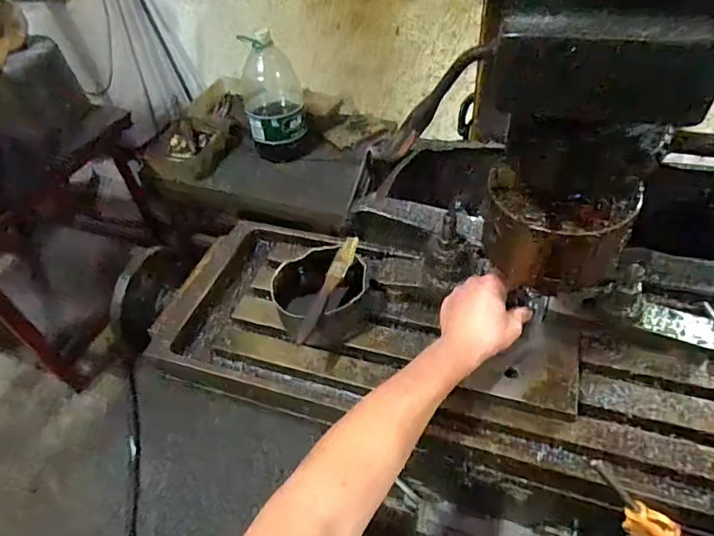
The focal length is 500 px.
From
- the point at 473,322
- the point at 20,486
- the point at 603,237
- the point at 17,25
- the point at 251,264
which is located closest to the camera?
the point at 603,237

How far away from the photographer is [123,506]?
1.321m

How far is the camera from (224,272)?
0.681 metres

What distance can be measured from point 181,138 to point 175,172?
0.113m

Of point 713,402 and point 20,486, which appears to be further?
point 20,486

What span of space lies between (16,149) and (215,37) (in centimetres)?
91.0

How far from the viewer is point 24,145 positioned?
1.357 metres

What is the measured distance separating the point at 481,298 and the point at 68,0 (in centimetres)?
188.3

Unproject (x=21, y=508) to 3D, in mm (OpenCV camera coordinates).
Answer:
(-979, 700, 1476)

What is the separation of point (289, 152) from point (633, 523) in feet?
4.335

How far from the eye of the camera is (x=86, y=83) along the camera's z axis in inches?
73.36

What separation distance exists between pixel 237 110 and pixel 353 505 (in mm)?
1561

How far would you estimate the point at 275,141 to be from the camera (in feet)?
4.968

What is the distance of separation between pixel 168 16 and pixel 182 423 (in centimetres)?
146.4

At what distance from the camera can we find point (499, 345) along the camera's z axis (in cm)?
47.4

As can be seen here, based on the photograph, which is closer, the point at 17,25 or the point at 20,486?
the point at 17,25

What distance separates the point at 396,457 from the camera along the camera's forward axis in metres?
0.379

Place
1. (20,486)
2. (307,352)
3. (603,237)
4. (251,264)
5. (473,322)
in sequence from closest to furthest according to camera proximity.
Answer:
(603,237) → (473,322) → (307,352) → (251,264) → (20,486)

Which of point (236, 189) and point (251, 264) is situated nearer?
point (251, 264)

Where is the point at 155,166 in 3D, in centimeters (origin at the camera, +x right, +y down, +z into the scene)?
(-63.8, -32.0, 158.4)

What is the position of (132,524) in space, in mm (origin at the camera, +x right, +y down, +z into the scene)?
(-574, 653, 1291)

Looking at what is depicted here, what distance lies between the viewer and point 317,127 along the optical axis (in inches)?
60.71

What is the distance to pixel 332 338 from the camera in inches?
21.89
